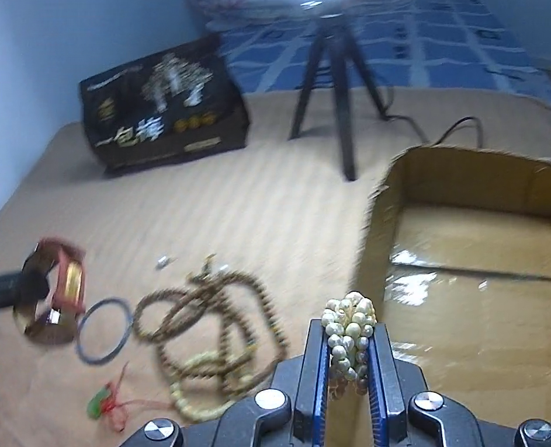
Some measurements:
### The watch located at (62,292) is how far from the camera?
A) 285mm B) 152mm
B) 152mm

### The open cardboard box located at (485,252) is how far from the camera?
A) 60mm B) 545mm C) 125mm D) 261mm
D) 261mm

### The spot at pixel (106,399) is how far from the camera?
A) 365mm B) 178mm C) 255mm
C) 255mm

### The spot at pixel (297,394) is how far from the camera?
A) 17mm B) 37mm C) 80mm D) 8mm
C) 80mm

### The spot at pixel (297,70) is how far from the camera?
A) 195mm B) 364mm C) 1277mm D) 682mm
D) 682mm

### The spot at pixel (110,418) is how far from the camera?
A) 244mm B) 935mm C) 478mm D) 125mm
A) 244mm

